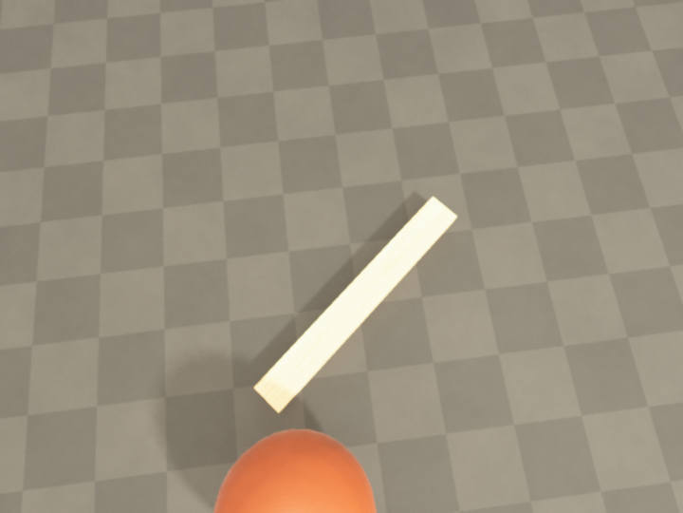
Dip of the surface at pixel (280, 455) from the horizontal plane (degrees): 53°
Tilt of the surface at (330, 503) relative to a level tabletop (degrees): 37°
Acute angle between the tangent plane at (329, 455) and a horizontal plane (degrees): 63°
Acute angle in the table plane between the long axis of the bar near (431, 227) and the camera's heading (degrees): 43°
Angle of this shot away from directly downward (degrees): 15°
